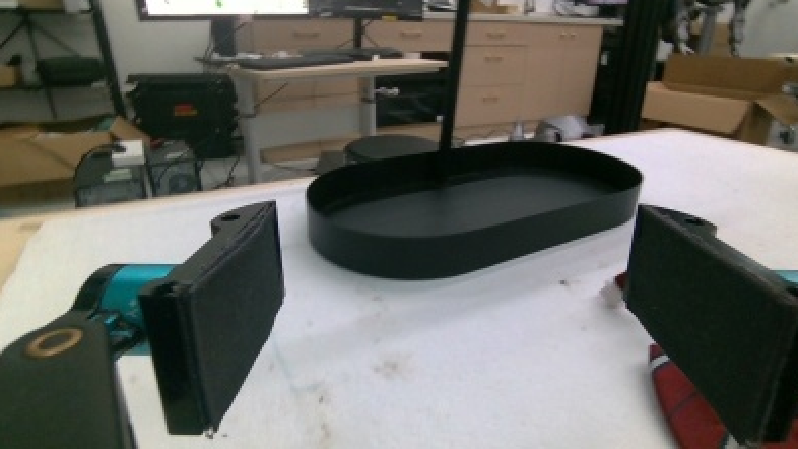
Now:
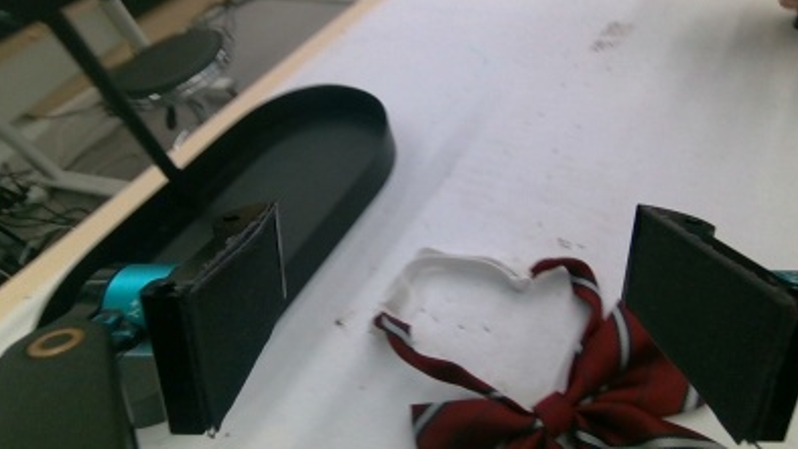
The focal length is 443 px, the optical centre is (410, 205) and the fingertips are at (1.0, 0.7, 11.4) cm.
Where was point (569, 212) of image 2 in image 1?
out of view
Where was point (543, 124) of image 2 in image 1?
out of view
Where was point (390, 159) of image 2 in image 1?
[630, 212]
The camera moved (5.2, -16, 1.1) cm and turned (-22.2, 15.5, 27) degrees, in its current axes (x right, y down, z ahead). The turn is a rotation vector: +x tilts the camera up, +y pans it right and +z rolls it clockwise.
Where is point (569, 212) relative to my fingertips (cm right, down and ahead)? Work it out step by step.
Same point in image 1: out of view, so can't triangulate
Depth by eye ≈ 28.6 cm
Right of the camera = (x - centre x) × depth / focal length = (569 - 410) × 28.6 / 443 = 10.3 cm
Down from the camera = (y - centre y) × depth / focal length = (212 - 205) × 28.6 / 443 = 0.5 cm
Offset = (right, down, depth) - fingertips = (10.3, 0.5, 28.6) - (1.0, 0.7, 11.4) = (9.3, -0.2, 17.2) cm
Between the fingers? no
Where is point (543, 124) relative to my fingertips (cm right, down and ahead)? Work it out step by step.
Same point in image 1: out of view, so can't triangulate
Depth by eye ≈ 34.6 cm
Right of the camera = (x - centre x) × depth / focal length = (543 - 410) × 34.6 / 443 = 10.4 cm
Down from the camera = (y - centre y) × depth / focal length = (124 - 205) × 34.6 / 443 = -6.3 cm
Offset = (right, down, depth) - fingertips = (10.4, -6.3, 34.6) - (1.0, 0.7, 11.4) = (9.4, -7.0, 23.2) cm
Between the fingers? no
